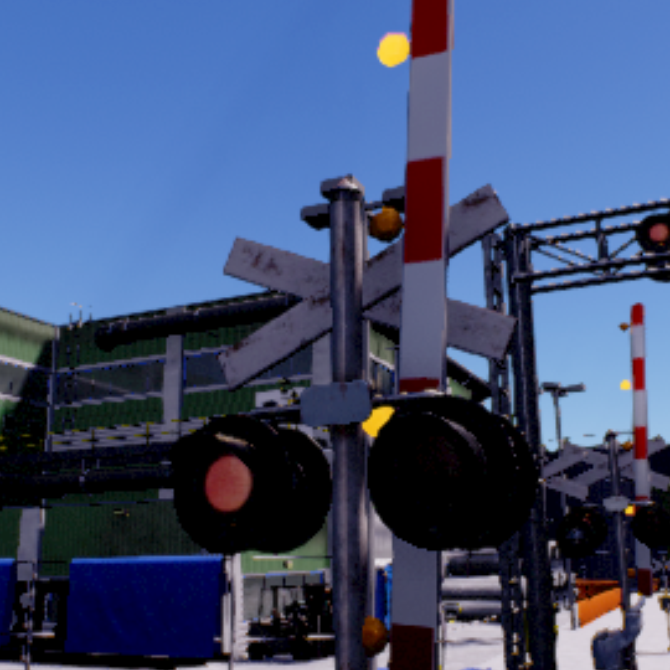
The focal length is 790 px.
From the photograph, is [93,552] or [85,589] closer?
[85,589]

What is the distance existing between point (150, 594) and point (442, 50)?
1460cm

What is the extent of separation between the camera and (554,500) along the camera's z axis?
7154 cm

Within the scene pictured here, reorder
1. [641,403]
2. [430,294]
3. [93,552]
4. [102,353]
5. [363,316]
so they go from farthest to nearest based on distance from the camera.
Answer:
[102,353], [93,552], [641,403], [363,316], [430,294]

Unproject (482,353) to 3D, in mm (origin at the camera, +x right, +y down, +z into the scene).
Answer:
(811, 109, 4293)

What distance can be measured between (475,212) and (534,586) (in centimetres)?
1004

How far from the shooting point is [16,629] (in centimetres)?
2730

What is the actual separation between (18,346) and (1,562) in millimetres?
23272

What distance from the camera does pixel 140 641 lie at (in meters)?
16.4

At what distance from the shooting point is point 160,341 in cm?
3932

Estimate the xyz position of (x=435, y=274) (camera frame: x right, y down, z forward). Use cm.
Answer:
(56, -33, 435)

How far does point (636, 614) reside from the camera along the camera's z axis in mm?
13200

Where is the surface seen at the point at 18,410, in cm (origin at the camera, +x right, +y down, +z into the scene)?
(-1543, 379, 3940)

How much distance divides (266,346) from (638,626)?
11120mm

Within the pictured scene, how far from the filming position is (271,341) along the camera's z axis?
4867 millimetres

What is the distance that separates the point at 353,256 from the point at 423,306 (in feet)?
1.75

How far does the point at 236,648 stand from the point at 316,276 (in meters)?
23.2

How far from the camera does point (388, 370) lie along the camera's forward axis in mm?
41346

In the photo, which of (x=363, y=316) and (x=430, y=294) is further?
(x=363, y=316)

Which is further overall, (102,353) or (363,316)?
(102,353)

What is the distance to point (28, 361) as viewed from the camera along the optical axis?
133ft

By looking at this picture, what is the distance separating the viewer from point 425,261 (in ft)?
14.4

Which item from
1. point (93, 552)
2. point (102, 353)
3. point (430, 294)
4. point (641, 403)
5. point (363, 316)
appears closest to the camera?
point (430, 294)
